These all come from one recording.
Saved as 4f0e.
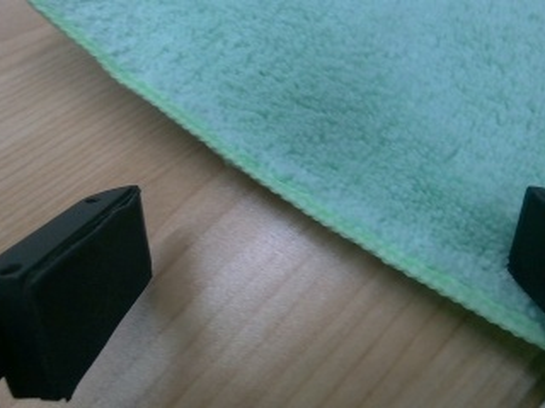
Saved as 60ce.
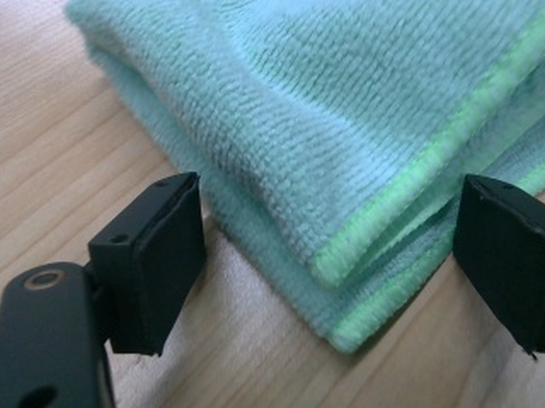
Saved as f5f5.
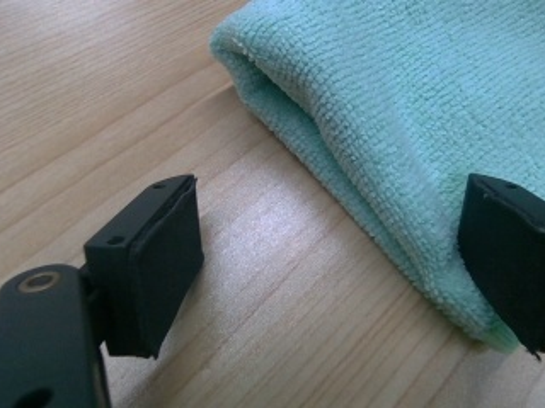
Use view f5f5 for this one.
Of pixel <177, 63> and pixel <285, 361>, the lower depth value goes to pixel <285, 361>.
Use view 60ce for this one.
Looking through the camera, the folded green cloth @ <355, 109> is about 0.084 m away.
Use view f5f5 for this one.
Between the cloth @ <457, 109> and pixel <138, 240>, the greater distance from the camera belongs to the cloth @ <457, 109>.
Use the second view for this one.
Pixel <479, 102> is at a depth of 0.072 m.
